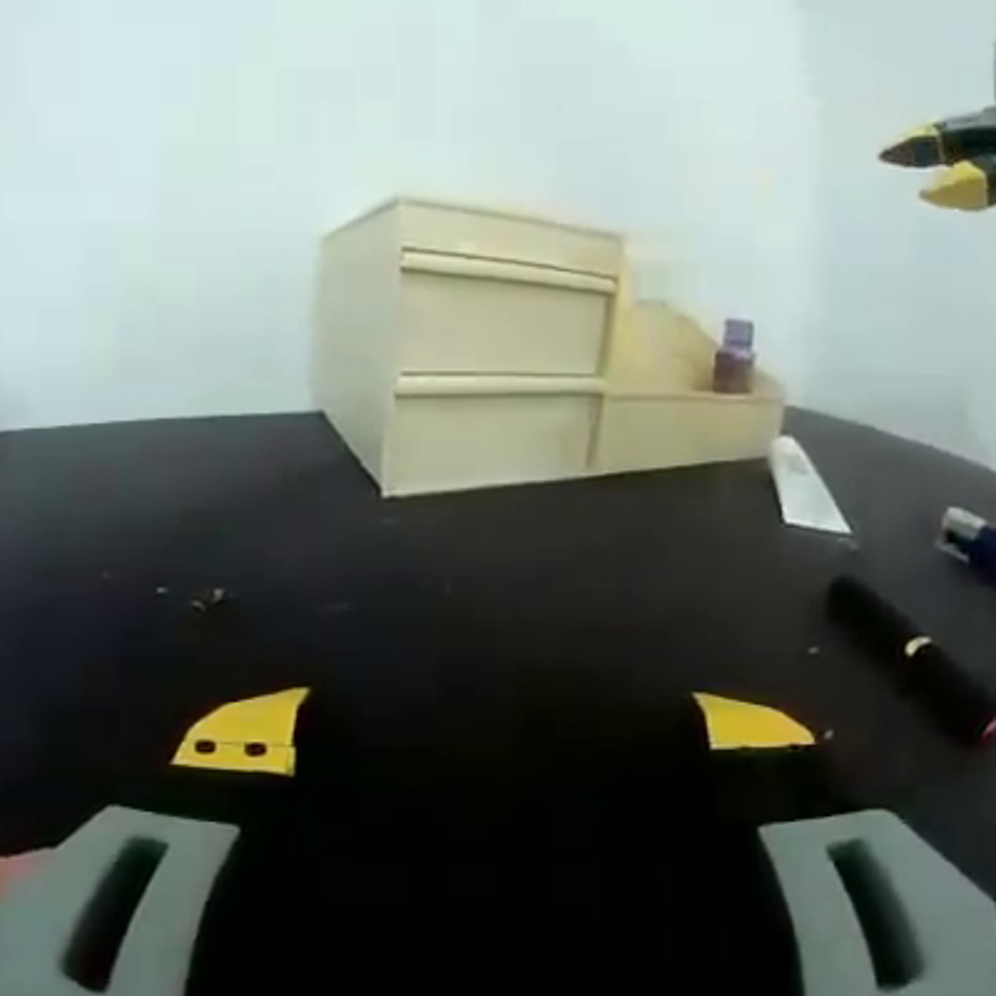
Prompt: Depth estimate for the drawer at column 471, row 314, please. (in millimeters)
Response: 255

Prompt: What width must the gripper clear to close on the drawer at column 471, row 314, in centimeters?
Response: 5.6

